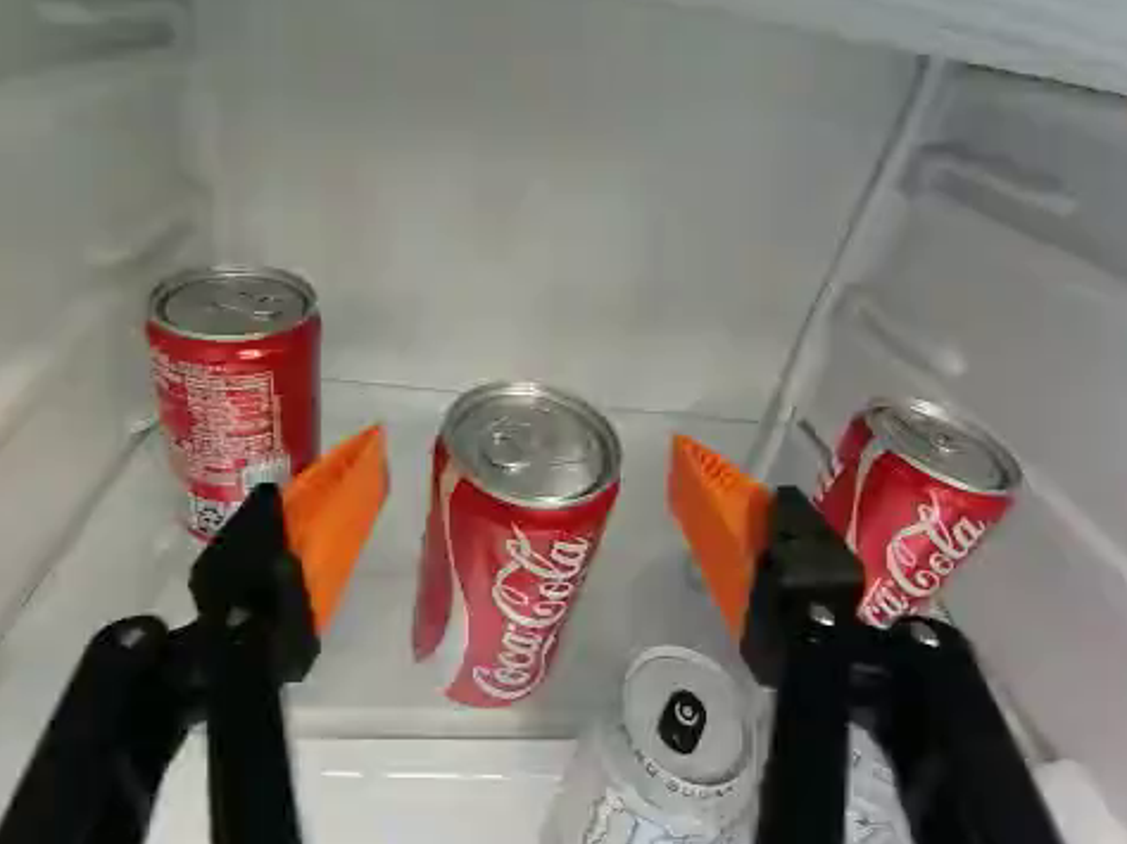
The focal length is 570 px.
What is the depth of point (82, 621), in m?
0.210
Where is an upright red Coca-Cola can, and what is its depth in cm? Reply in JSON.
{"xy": [517, 559], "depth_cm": 15.8}
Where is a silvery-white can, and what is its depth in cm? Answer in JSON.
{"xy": [678, 761], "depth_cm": 21.1}
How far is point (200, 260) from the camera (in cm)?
30.1
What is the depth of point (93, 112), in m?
0.204
